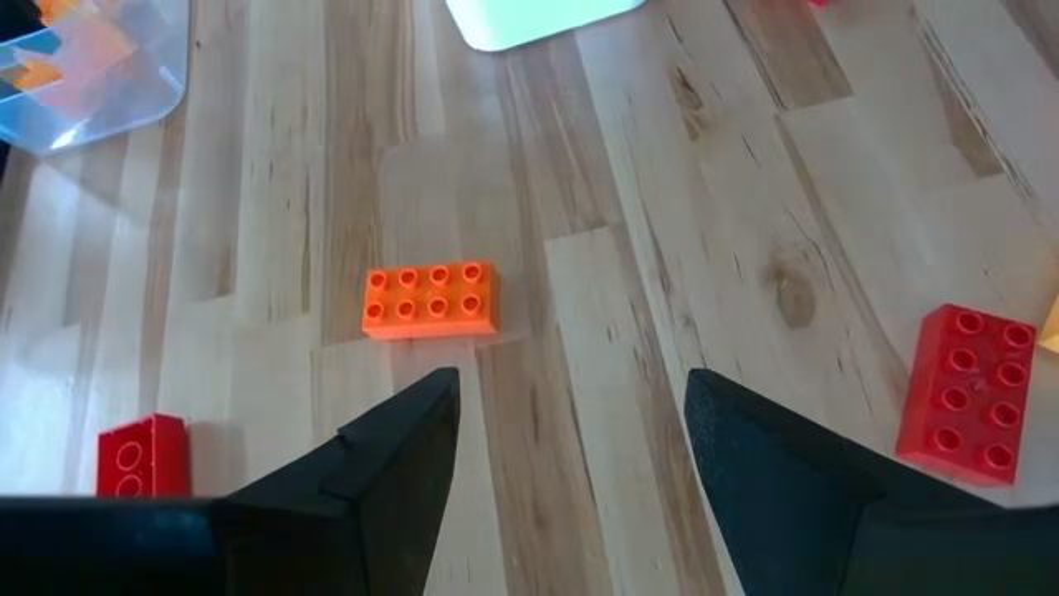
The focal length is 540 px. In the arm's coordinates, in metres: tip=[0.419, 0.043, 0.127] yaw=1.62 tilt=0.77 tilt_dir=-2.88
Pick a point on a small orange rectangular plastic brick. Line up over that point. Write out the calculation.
Small orange rectangular plastic brick: at (432, 300)
Going straight down, the gripper lands at: (622, 467)
Gap right in the image ≈ -0.083 m
Gap up in the image ≈ 0.075 m
Image right, in the arm's axes = (cos(yaw), sin(yaw)) = (cos(1.62), sin(1.62)) = (-0.049, 0.999)
Image up, in the arm's axes = (-sin(yaw), cos(yaw)) = (-0.999, -0.049)
Move = gap right × image right + gap up × image up = -0.083 × (-0.049, 0.999) + 0.075 × (-0.999, -0.049) = (-0.071, -0.087) m
Target = tip + move = (0.419, 0.043) + (-0.071, -0.087) = (0.348, -0.044) m
Distance to move = √((-0.071)² + (-0.087)²) = 0.112 m
Lined up before moving (within 0.02 m)? 0.112 ≥ 0.02, so no
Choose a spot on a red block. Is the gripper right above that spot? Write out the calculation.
Red block: at (965, 406)
Going straight down, the gripper lands at: (622, 467)
Gap right in the image ≈ 0.131 m
Gap up in the image ≈ 0.017 m
Image right, in the arm's axes = (cos(yaw), sin(yaw)) = (cos(1.62), sin(1.62)) = (-0.049, 0.999)
Image up, in the arm's axes = (-sin(yaw), cos(yaw)) = (-0.999, -0.049)
Move = gap right × image right + gap up × image up = 0.131 × (-0.049, 0.999) + 0.017 × (-0.999, -0.049) = (-0.023, 0.130) m
Target = tip + move = (0.419, 0.043) + (-0.023, 0.130) = (0.396, 0.173) m
Distance to move = √((-0.023)² + 0.130²) = 0.132 m
Lined up (within 0.02 m)? 0.132 ≥ 0.02, so no
